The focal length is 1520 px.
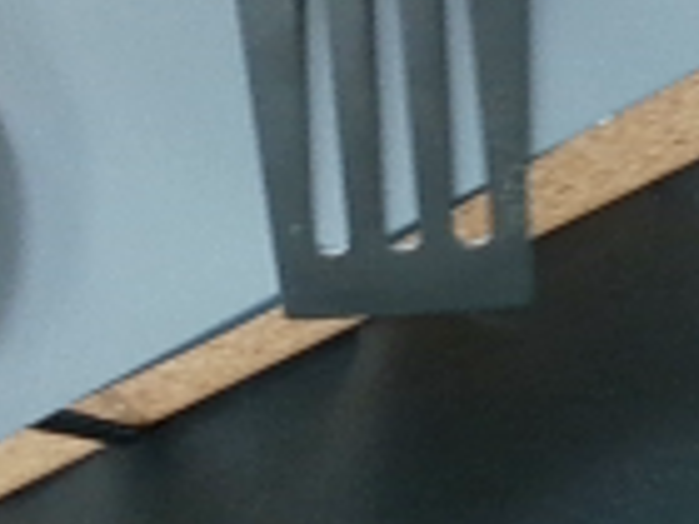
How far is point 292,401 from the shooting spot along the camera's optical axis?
53.7cm

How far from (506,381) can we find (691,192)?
92mm

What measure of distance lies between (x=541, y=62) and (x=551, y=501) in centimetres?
20.8

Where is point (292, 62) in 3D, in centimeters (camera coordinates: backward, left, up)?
(-23.0, 0.9, 3.0)

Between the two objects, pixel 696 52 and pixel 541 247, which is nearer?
pixel 696 52

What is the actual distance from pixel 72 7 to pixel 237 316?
5.9 cm

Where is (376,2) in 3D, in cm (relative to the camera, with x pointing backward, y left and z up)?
(-22.6, -0.4, 3.9)

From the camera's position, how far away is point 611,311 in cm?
47.1

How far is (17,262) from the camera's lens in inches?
9.93

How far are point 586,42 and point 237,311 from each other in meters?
0.074

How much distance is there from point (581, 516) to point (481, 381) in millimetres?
87

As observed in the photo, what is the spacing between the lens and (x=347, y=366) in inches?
21.06

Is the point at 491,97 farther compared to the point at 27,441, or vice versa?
the point at 27,441

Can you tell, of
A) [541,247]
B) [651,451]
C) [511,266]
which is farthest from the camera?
[541,247]

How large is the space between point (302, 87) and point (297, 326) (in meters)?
0.326

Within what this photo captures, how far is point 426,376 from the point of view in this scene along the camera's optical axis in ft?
1.647

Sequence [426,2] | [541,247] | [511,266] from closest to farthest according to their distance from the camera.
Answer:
[426,2], [511,266], [541,247]

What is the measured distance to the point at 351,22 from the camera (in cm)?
22.7

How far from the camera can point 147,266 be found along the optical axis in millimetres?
252

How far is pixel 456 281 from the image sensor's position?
251 mm

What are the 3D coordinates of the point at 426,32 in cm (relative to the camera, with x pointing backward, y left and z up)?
(-22.7, -1.1, 3.4)

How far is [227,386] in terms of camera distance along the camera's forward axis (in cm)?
57.0
